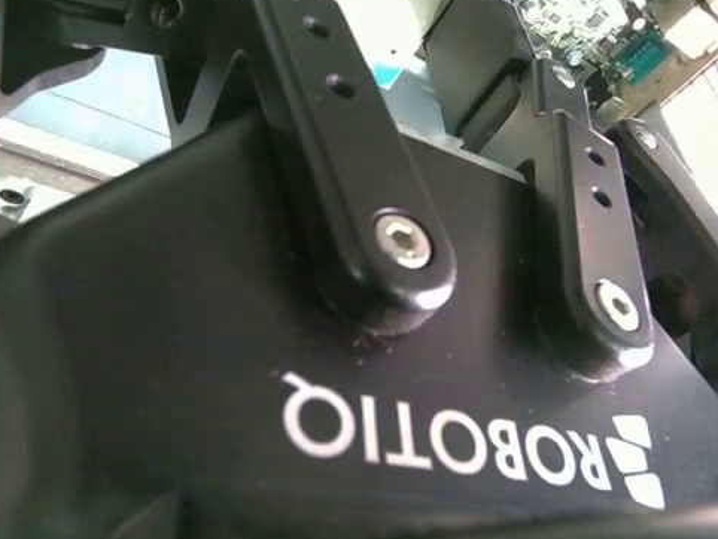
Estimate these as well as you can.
| depth at point column 638, row 267 | 0.10 m |
| depth at point column 662, row 5 | 0.27 m |
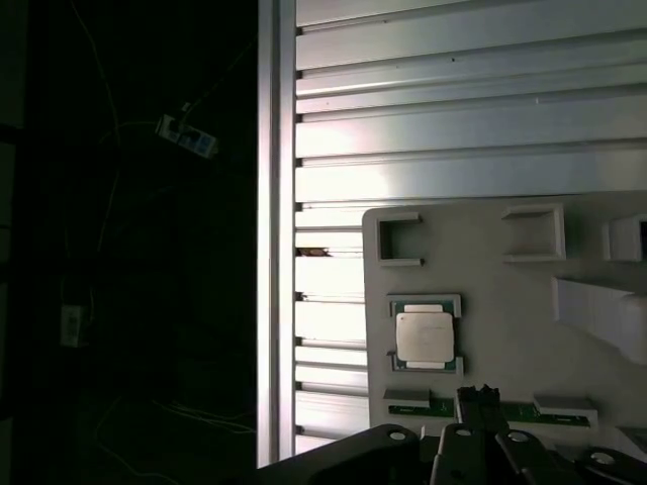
| depth at point column 214, row 245 | 1.38 m |
| depth at point column 351, row 219 | 0.34 m |
